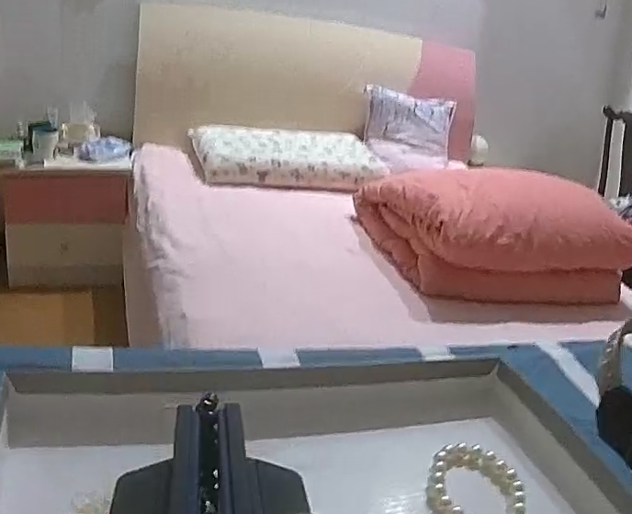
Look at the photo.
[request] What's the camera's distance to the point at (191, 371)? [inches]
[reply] 12.1
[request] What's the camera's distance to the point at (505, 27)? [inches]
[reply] 97.8
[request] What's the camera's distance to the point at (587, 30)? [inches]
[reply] 104.7
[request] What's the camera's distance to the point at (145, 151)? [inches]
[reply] 79.0
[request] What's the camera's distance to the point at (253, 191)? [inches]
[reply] 69.6
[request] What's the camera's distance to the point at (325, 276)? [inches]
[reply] 51.5
